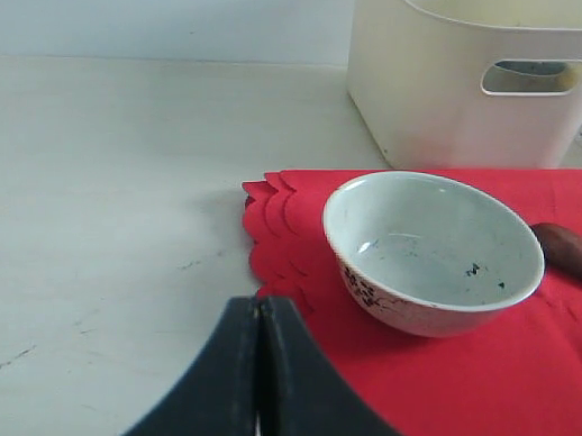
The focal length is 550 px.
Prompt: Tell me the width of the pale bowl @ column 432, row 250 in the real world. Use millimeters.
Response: About 109 millimeters.

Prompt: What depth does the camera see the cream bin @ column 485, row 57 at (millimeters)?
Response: About 380 millimeters.

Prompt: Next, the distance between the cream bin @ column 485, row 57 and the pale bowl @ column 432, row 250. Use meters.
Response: Best guess: 0.138 meters.

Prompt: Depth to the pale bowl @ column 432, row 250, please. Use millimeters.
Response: It's 356 millimeters away.

